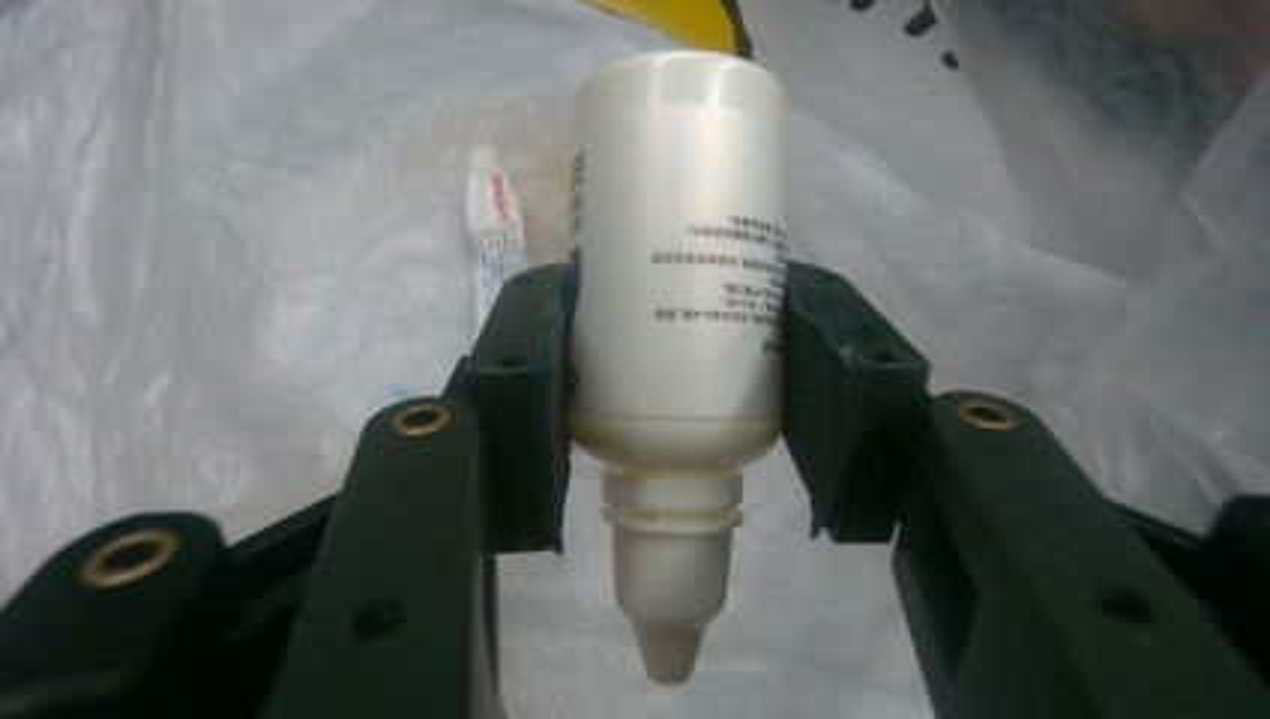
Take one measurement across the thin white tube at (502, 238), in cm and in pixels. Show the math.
Actual size ≈ 2.0 cm
Edge pixels: (473, 241), (526, 237)
Size in the image = √((526 − 473)² + (241 − 237)²) = 53 px
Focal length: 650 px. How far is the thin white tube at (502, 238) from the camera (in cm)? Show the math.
Depth = focal length × actual size / size in the image = 650 × 2.0 / 53 = 24.5 cm
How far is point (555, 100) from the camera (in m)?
0.30
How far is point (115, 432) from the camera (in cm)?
19.8
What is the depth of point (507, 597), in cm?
18.5
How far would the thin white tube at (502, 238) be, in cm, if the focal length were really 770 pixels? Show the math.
Depth = focal length × actual size / size in the image = 770 × 2.0 / 53 = 29.1 cm
